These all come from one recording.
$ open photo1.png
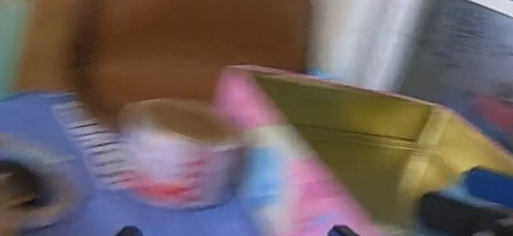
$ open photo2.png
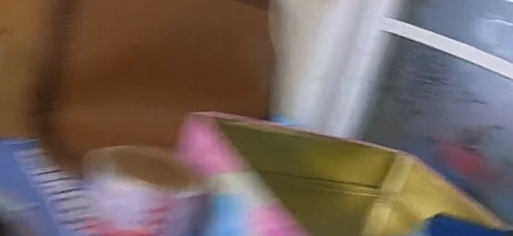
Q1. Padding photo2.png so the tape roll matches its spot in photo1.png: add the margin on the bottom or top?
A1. Bottom.

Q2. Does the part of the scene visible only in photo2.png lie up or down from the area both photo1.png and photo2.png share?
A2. Up.

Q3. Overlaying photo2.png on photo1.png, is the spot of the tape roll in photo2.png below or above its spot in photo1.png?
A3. Below.

